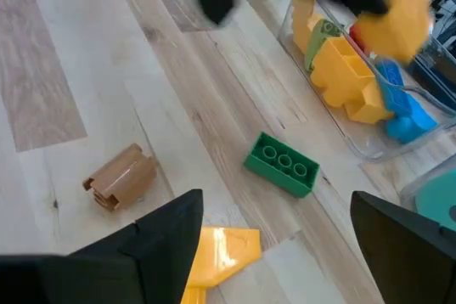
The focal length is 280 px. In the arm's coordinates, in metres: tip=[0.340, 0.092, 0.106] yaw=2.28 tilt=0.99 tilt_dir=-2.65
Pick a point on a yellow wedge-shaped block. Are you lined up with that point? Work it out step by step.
Yellow wedge-shaped block: at (228, 247)
Going straight down, the gripper lands at: (226, 255)
Error right in the image ≈ 0.002 m
Error up in the image ≈ 0.005 m
Image right, in the arm's axes = (cos(yaw), sin(yaw)) = (cos(2.28), sin(2.28)) = (-0.651, 0.759)
Image up, in the arm's axes = (-sin(yaw), cos(yaw)) = (-0.759, -0.651)
Move = error right * image right + error up * image up = 0.002 * (-0.651, 0.759) + 0.005 * (-0.759, -0.651) = (-0.005, -0.002) m
Target = tip + move = (0.340, 0.092) + (-0.005, -0.002) = (0.335, 0.090) m
Distance to move = sqrt((-0.005)^2 + (-0.002)^2) = 0.005 m
Lined up (within 0.02 m)? 0.005 < 0.02, so yes
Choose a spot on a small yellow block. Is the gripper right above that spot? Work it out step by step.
Small yellow block: at (198, 292)
Going straight down, the gripper lands at: (226, 255)
Error right in the image ≈ -0.015 m
Error up in the image ≈ -0.022 m
Image right, in the arm's axes = (cos(yaw), sin(yaw)) = (cos(2.28), sin(2.28)) = (-0.651, 0.759)
Image up, in the arm's axes = (-sin(yaw), cos(yaw)) = (-0.759, -0.651)
Move = error right * image right + error up * image up = -0.015 * (-0.651, 0.759) + (-0.022) * (-0.759, -0.651) = (0.026, 0.003) m
Target = tip + move = (0.340, 0.092) + (0.026, 0.003) = (0.366, 0.095) m
Distance to move = sqrt(0.026^2 + 0.003^2) = 0.026 m
Lined up (within 0.02 m)? 0.026 >= 0.02, so no
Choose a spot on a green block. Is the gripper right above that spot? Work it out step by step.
Green block: at (275, 161)
Going straight down, the gripper lands at: (226, 255)
Error right in the image ≈ 0.045 m
Error up in the image ≈ 0.091 m
Image right, in the arm's axes = (cos(yaw), sin(yaw)) = (cos(2.28), sin(2.28)) = (-0.651, 0.759)
Image up, in the arm's axes = (-sin(yaw), cos(yaw)) = (-0.759, -0.651)
Move = error right * image right + error up * image up = 0.045 * (-0.651, 0.759) + 0.091 * (-0.759, -0.651) = (-0.098, -0.025) m
Target = tip + move = (0.340, 0.092) + (-0.098, -0.025) = (0.242, 0.067) m
Distance to move = sqrt((-0.098)^2 + (-0.025)^2) = 0.101 m
Lined up (within 0.02 m)? 0.101 >= 0.02, so no
